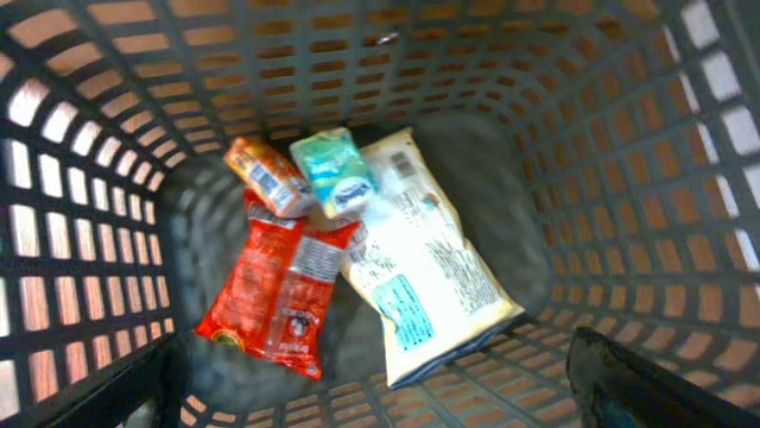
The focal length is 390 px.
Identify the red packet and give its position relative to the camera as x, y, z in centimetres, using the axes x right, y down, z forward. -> (-8.4, 5.7, 31.0)
